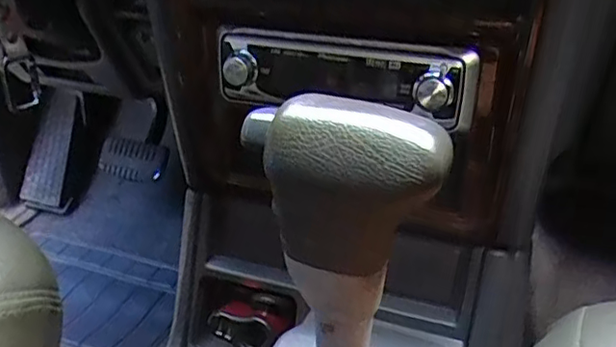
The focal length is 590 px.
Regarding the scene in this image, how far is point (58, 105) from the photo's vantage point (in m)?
1.10

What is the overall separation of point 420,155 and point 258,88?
0.711 feet

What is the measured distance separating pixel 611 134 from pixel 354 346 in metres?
0.36

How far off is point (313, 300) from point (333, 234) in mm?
41

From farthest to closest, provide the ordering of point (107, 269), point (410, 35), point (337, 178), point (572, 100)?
1. point (107, 269)
2. point (572, 100)
3. point (410, 35)
4. point (337, 178)

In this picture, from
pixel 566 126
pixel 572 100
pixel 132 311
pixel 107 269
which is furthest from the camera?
pixel 107 269

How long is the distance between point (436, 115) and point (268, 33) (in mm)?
130

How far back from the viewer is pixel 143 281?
93.6cm

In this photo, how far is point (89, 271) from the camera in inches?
37.75

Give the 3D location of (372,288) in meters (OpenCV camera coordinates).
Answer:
(0.029, 0.051, 0.263)

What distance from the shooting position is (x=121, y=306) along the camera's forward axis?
34.91 inches

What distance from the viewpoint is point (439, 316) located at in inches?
17.93

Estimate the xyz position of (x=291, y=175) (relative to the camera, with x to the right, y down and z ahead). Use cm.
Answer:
(-0.7, 0.1, 24.7)

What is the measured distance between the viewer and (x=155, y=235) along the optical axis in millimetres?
1012

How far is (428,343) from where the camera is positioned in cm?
44.5

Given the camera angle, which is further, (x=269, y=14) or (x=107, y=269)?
(x=107, y=269)

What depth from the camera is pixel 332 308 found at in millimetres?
272

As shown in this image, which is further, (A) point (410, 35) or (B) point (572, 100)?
(B) point (572, 100)

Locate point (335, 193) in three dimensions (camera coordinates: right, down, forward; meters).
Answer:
(0.011, 0.008, 0.242)

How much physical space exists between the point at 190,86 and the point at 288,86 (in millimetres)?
86

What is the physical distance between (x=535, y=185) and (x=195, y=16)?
1.325 feet

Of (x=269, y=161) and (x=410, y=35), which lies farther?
(x=410, y=35)

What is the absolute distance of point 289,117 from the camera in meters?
0.26
